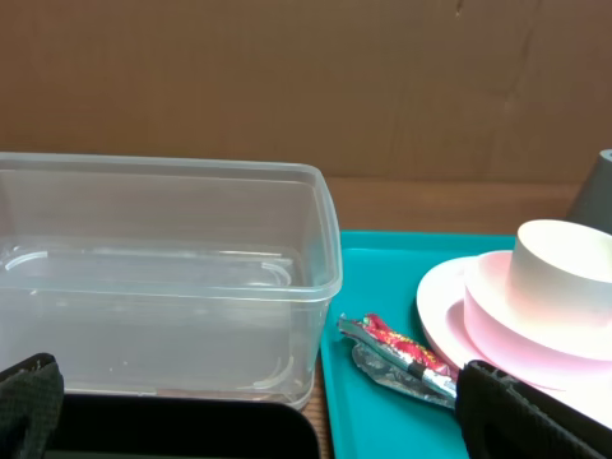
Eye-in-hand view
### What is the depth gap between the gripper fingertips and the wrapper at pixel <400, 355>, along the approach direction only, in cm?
14.2 cm.

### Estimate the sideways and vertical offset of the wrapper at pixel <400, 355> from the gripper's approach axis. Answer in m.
0.094 m right, 0.125 m down.

